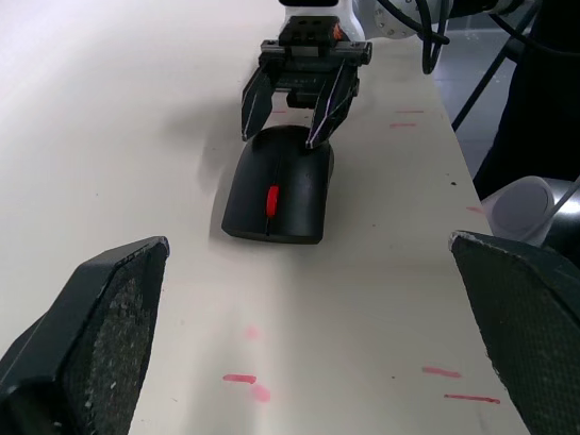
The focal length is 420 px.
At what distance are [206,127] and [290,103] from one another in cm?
7.4

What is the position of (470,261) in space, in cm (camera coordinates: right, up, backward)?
(4.0, -1.0, -9.6)

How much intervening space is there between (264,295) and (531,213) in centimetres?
32.2

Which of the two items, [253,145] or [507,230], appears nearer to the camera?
[253,145]

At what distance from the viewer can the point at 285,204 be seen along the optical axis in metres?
0.235

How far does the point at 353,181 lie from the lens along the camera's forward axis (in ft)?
0.924

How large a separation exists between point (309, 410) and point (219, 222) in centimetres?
12.6

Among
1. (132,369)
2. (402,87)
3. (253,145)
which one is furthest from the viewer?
(402,87)

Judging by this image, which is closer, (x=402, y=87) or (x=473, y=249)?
(x=473, y=249)

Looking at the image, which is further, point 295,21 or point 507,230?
point 507,230

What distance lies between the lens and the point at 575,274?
7.1 cm

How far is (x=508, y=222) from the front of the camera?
448mm

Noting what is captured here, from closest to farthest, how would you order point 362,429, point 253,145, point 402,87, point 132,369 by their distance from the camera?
point 132,369
point 362,429
point 253,145
point 402,87

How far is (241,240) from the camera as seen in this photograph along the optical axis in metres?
0.251

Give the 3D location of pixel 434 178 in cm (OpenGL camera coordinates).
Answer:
(9.5, 2.6, -27.8)

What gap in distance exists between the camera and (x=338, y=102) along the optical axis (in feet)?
0.849

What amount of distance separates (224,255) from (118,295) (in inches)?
6.78

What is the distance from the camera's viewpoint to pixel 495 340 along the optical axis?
87 mm

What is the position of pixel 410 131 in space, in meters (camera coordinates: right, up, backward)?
(0.089, 0.064, -0.315)

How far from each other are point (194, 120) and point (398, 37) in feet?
0.633

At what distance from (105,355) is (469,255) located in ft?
0.253

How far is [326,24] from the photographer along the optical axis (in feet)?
0.919

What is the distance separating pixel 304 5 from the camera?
0.908 feet
